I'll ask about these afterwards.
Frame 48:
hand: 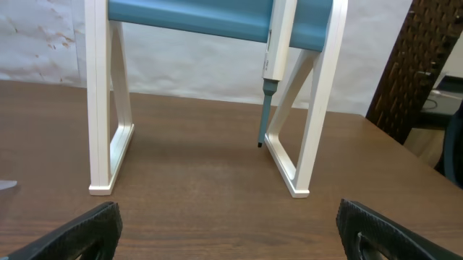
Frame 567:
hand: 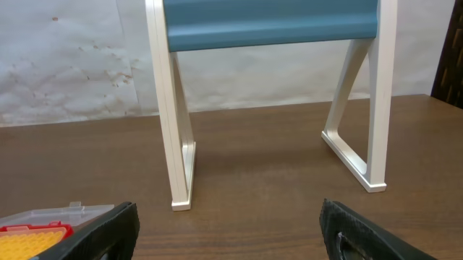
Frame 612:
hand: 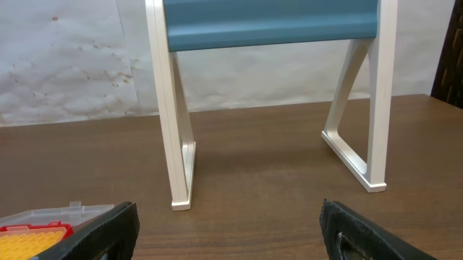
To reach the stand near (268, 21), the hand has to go right.
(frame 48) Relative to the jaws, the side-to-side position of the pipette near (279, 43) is 5.1 centimetres to the right.
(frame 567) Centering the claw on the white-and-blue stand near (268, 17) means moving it 4.2 centimetres to the right and 5.9 centimetres up.
